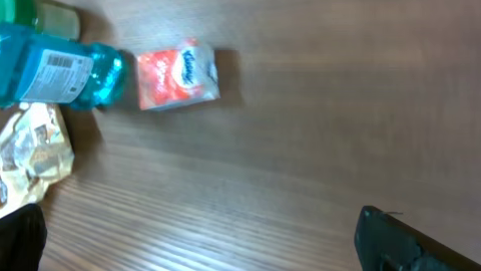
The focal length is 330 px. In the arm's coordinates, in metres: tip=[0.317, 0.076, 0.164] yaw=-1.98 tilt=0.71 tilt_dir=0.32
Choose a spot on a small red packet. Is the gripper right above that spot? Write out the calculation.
Small red packet: at (177, 70)
Going straight down, the gripper lands at: (316, 163)
Error right in the image ≈ -0.103 m
Error up in the image ≈ 0.074 m
Image right, in the arm's axes = (cos(yaw), sin(yaw)) = (cos(-1.98), sin(-1.98)) = (-0.398, -0.917)
Image up, in the arm's axes = (-sin(yaw), cos(yaw)) = (0.917, -0.398)
Move = error right · image right + error up · image up = -0.103 · (-0.398, -0.917) + 0.074 · (0.917, -0.398) = (0.109, 0.065) m
New position = tip + move = (0.317, 0.076) + (0.109, 0.065) = (0.426, 0.141) m
Length of the move = √(0.109² + 0.065²) = 0.127 m
Lined up (within 0.02 m)? 0.127 ≥ 0.02, so no
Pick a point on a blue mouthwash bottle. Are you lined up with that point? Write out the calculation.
Blue mouthwash bottle: at (24, 66)
Going straight down, the gripper lands at: (316, 163)
Error right in the image ≈ -0.218 m
Error up in the image ≈ 0.078 m
Image right, in the arm's axes = (cos(yaw), sin(yaw)) = (cos(-1.98), sin(-1.98)) = (-0.398, -0.917)
Image up, in the arm's axes = (-sin(yaw), cos(yaw)) = (0.917, -0.398)
Move = error right · image right + error up · image up = -0.218 · (-0.398, -0.917) + 0.078 · (0.917, -0.398) = (0.158, 0.169) m
New position = tip + move = (0.317, 0.076) + (0.158, 0.169) = (0.475, 0.245) m
Length of the move = √(0.158² + 0.169²) = 0.231 m
Lined up (within 0.02 m)? 0.231 ≥ 0.02, so no
